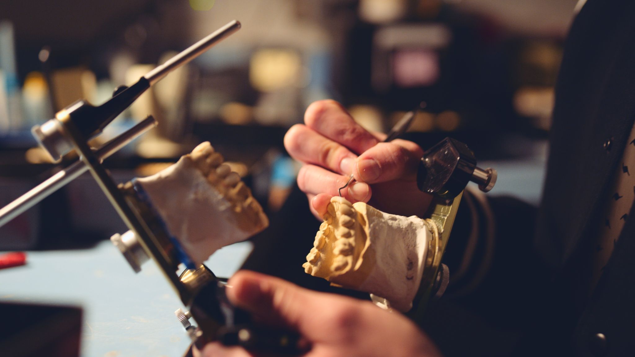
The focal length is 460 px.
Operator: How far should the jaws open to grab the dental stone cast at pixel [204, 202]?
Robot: 5.0 centimeters
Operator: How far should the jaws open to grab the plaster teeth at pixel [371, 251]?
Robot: 5.5 centimeters
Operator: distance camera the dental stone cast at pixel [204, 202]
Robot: 20.5 centimeters
